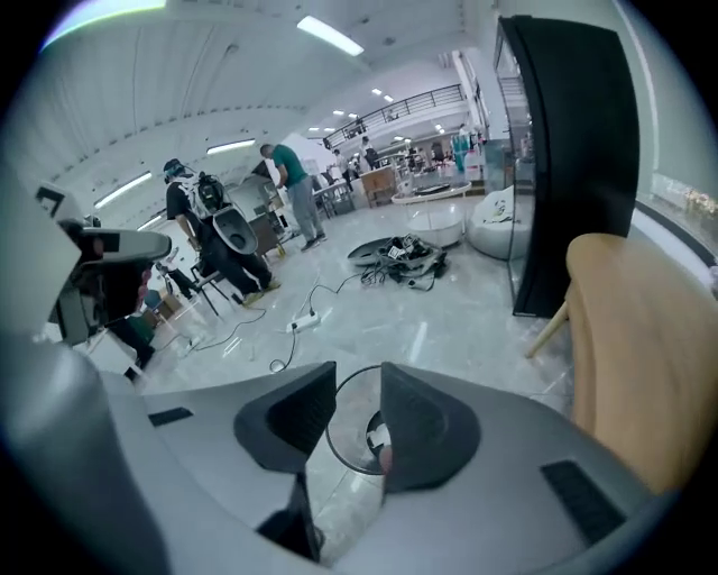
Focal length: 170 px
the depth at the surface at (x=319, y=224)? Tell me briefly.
The surface at (x=319, y=224) is at a depth of 2.50 meters.
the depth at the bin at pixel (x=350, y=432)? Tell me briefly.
The bin at pixel (x=350, y=432) is at a depth of 0.47 meters.
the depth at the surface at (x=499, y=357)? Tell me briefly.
The surface at (x=499, y=357) is at a depth of 0.50 meters.
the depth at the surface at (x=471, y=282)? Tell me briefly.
The surface at (x=471, y=282) is at a depth of 0.86 meters.
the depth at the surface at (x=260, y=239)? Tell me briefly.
The surface at (x=260, y=239) is at a depth of 2.43 meters.
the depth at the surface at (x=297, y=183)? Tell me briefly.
The surface at (x=297, y=183) is at a depth of 2.00 meters.
